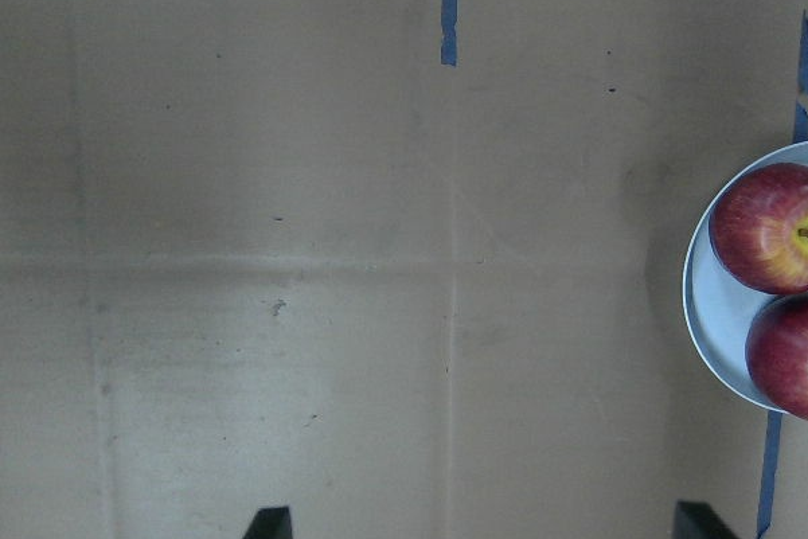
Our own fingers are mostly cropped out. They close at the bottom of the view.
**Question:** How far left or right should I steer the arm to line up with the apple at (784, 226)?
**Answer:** right by 187 millimetres

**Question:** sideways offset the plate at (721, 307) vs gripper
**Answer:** right by 182 millimetres

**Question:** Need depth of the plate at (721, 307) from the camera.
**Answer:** roughly 422 millimetres

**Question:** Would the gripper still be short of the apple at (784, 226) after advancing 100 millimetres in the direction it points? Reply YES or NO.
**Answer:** YES

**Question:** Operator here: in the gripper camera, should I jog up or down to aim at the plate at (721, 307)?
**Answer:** up

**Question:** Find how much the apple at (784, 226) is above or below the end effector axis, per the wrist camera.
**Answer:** up by 74 millimetres

